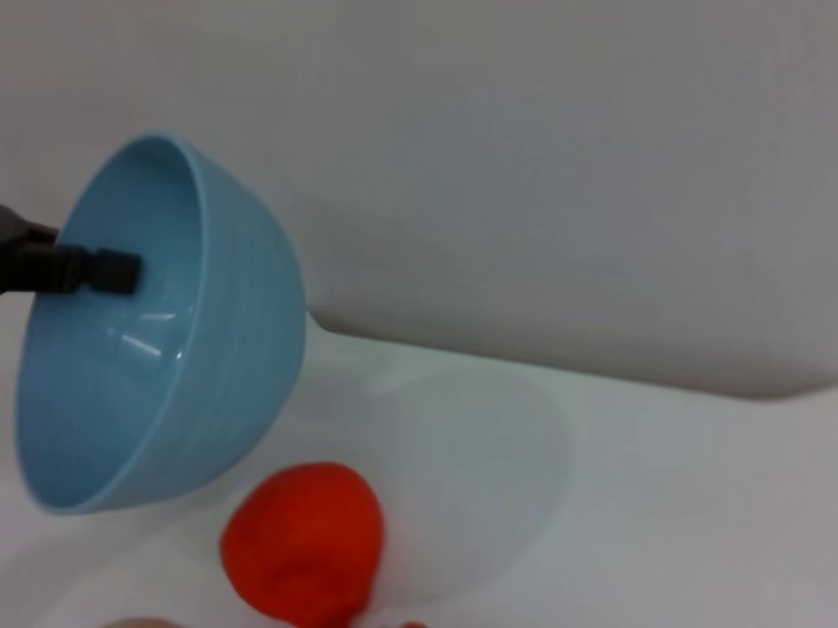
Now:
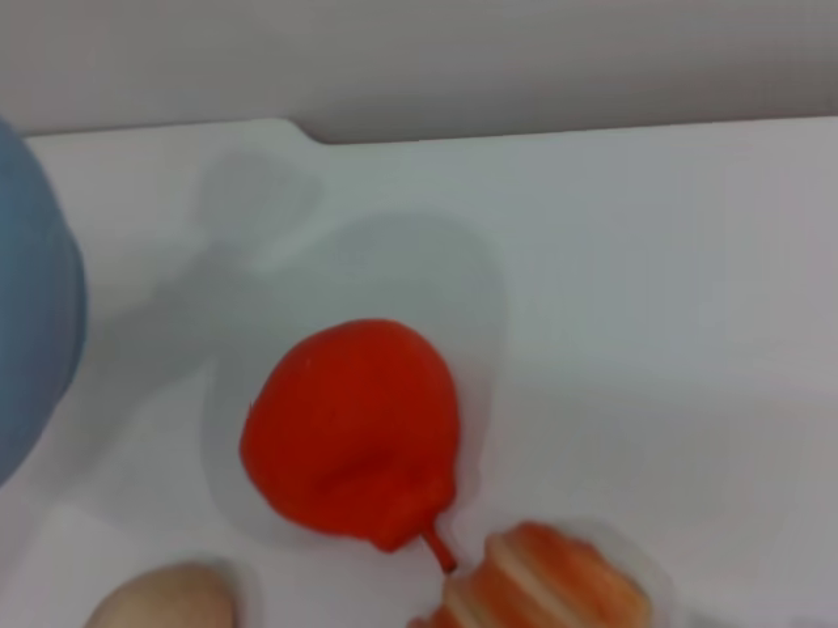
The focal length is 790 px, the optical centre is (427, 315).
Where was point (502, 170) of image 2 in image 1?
[451, 379]
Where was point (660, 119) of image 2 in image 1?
[569, 367]
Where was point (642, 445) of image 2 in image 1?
[501, 592]
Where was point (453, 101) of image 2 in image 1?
[428, 322]
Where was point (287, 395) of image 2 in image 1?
[263, 506]
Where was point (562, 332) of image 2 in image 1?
[466, 503]
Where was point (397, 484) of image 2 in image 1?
[325, 587]
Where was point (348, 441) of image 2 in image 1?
[298, 547]
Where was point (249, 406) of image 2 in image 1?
[226, 517]
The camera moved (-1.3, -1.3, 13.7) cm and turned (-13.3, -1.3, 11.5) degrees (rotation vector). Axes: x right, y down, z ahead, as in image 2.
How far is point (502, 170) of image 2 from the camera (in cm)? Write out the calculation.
Match in image 1: (451, 379)
Lens distortion: small
Corrected for the turn = (451, 379) rotated by (13.3, 1.3, -11.5) degrees = (463, 188)
Parallax in x = 463 − 502 = -39 px
Pixels from centre = 463 − 427 = 36 px
Depth = (focal length × move right − pixels from centre × move ahead) / parallax = (790 × (-1.3) − 36 × 13.7) / (-39) = (-1027 − 493.2) / (-39) = -1520.2 / (-39) = 39.0 cm
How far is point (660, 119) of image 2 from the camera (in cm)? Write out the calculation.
Match in image 1: (569, 367)
Lens distortion: small
Corrected for the turn = (569, 367) rotated by (13.3, 1.3, -11.5) degrees = (579, 151)
Parallax in x = 579 − 660 = -81 px
Pixels from centre = 579 − 427 = 152 px
Depth = (focal length × move right − pixels from centre × move ahead) / parallax = (790 × (-1.3) − 152 × 13.7) / (-81) = (-1027 − 2082.4) / (-81) = -3109.4 / (-81) = 38.4 cm
